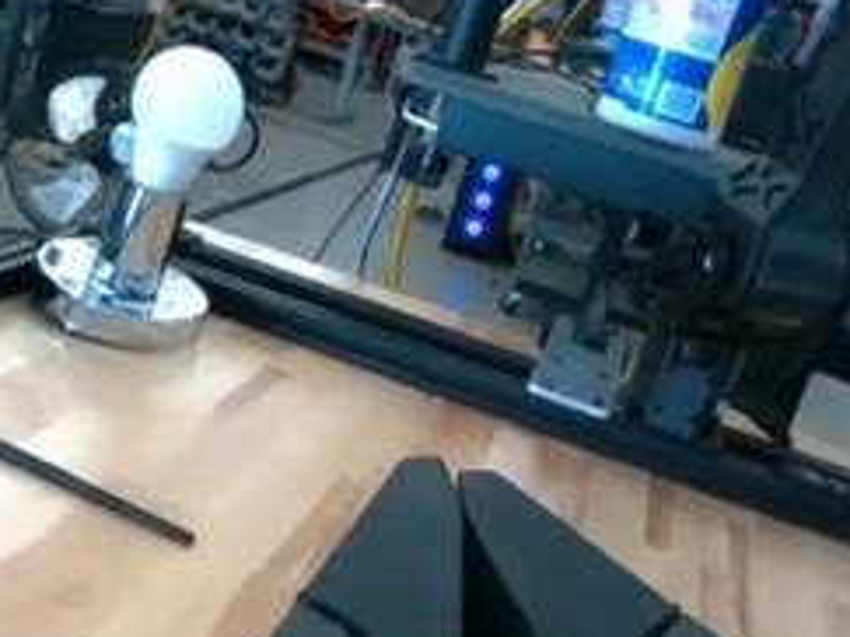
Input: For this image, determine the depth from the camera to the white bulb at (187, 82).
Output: 22.9 inches
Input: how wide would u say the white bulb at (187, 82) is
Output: 2.2 inches
